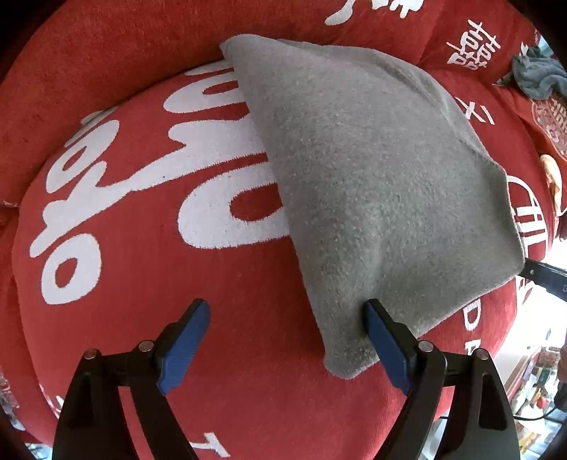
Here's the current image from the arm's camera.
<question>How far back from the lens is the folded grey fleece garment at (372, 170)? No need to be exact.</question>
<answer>13 cm</answer>
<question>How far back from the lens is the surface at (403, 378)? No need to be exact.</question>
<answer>6 cm</answer>
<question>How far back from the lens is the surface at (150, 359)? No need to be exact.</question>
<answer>6 cm</answer>
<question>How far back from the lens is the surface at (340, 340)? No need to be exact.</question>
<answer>11 cm</answer>
